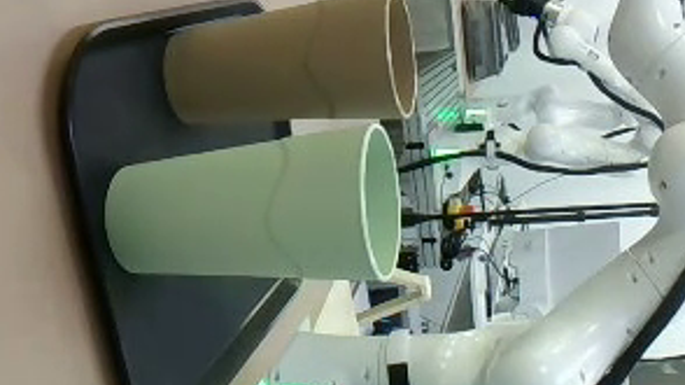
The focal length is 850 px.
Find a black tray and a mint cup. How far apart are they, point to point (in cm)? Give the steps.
Black tray: at (182, 332), depth ≈ 59.7 cm
Mint cup: at (306, 204), depth ≈ 41.6 cm
Offset across the image ≈ 12.5 cm
Depth offset = 59.7 - 41.6 = 18.1 cm
Total distance = √(offset across the image² + depth offset²) = √(12.5² + 18.1²) = 22.0 cm
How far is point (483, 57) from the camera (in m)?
2.34
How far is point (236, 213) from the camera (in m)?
0.43
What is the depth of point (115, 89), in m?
0.48
